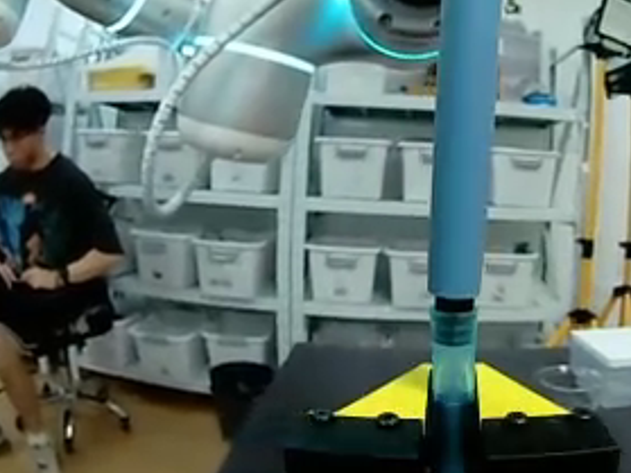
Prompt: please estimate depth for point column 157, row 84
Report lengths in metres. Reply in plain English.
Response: 1.99 m.

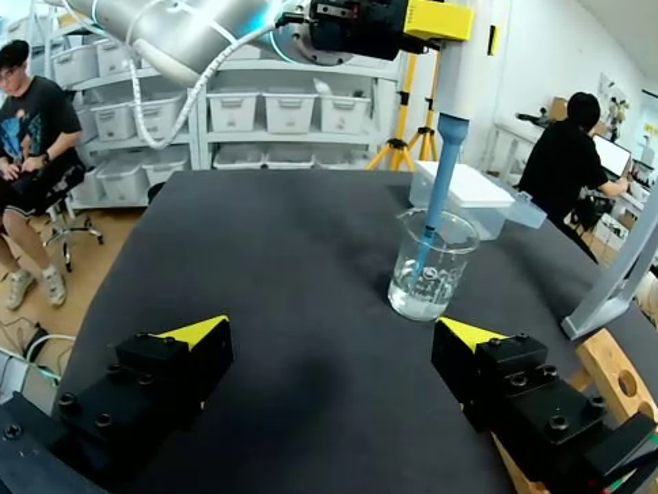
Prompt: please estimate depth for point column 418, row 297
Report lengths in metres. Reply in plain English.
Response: 0.23 m.

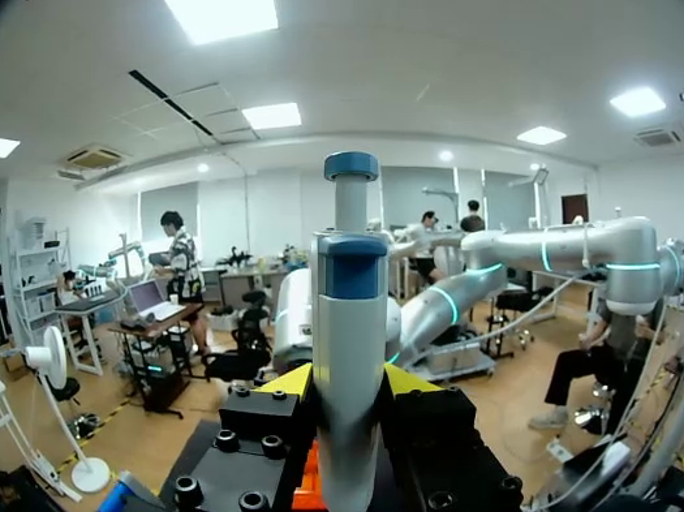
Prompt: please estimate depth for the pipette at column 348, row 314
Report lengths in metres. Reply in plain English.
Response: 0.08 m.

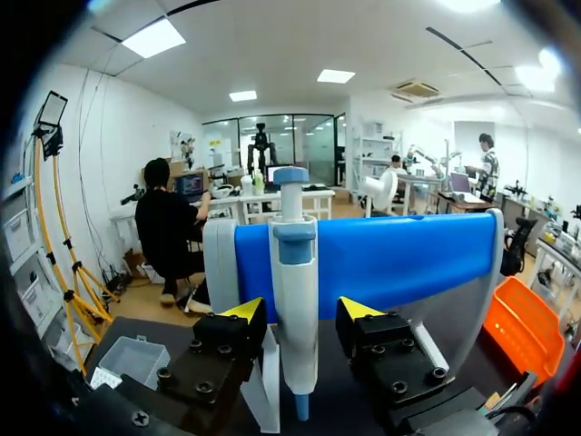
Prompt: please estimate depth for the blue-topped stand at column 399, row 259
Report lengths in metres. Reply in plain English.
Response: 0.12 m.

